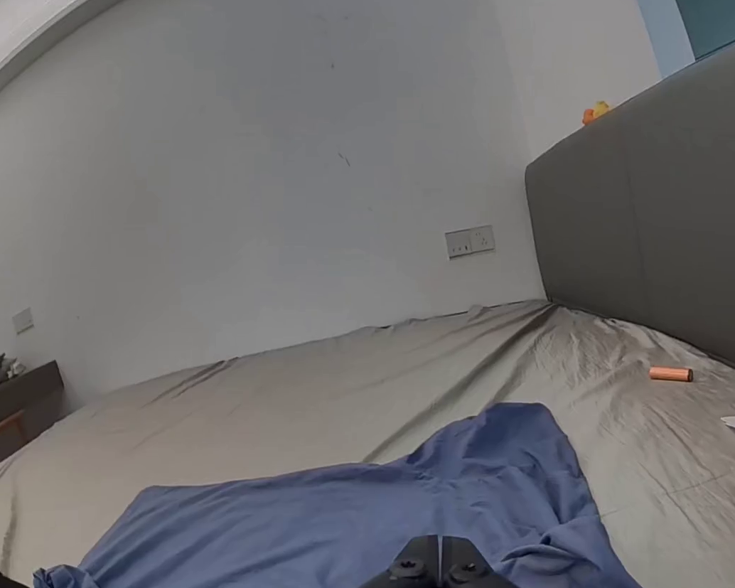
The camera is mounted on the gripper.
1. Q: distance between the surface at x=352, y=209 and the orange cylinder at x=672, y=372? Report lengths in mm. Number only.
1189
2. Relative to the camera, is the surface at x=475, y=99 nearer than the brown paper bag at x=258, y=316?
no brown paper bag visible
